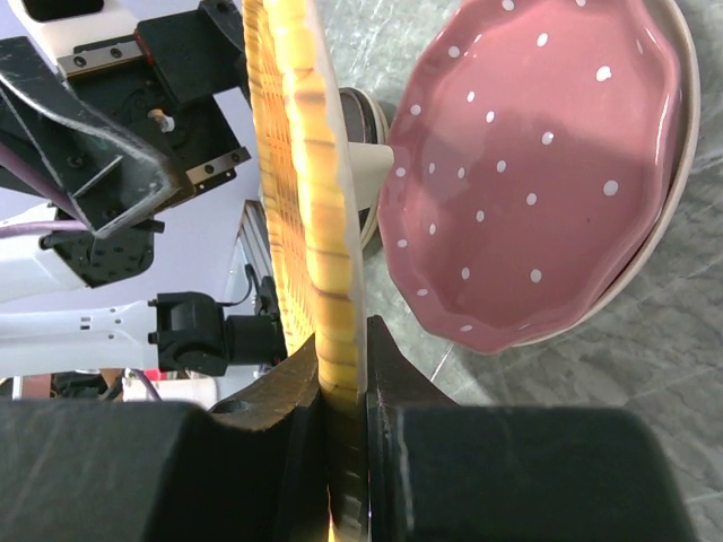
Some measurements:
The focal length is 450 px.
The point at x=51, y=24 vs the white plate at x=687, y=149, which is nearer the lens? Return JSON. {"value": "white plate at x=687, y=149"}
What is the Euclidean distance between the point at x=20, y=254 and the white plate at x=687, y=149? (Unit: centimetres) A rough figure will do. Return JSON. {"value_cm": 42}
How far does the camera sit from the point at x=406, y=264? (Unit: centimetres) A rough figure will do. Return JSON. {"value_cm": 30}
